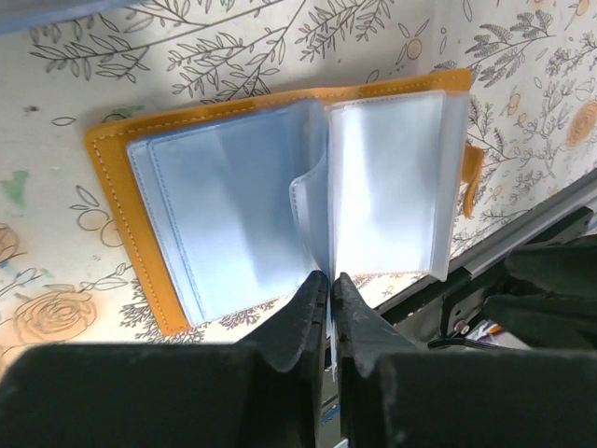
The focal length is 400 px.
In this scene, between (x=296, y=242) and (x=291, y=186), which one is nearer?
(x=291, y=186)

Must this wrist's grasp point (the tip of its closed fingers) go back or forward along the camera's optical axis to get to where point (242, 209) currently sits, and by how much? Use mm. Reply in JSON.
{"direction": "forward", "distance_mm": 23}

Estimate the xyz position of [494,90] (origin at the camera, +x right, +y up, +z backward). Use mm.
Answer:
(116, 79, -226)

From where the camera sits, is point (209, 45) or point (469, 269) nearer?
point (209, 45)

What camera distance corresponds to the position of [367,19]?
0.540 feet

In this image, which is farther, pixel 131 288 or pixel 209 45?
pixel 131 288

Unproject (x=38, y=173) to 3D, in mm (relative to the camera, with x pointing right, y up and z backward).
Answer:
(-84, 16, -137)

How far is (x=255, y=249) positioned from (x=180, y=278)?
0.034 m

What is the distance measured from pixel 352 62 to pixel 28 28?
0.368 feet

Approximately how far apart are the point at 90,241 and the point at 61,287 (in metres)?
0.022

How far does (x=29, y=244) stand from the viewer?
0.147 m

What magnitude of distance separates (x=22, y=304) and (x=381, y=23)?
0.180 meters

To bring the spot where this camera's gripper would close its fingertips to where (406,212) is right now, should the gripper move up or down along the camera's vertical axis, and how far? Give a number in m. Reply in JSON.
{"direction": "up", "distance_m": 0.025}

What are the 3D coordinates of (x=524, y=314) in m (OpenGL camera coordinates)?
(0.078, -0.031, -0.130)

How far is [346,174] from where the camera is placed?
164 millimetres

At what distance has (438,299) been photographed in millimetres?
319

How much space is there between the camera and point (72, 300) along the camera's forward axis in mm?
165

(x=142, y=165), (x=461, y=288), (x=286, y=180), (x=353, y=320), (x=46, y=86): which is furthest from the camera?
(x=461, y=288)

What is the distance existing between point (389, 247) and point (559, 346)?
0.080 m

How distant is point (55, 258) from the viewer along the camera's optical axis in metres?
0.153

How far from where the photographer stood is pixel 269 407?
0.051 m

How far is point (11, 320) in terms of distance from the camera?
0.518 feet

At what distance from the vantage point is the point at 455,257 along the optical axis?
0.313 m

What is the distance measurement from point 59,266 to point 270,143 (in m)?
0.091

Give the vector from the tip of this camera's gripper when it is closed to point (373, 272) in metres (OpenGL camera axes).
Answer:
(0.025, -0.003, -0.044)

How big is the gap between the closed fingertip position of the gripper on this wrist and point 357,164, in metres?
0.048

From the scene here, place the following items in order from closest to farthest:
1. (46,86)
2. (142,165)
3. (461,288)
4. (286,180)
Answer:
(46,86) < (142,165) < (286,180) < (461,288)
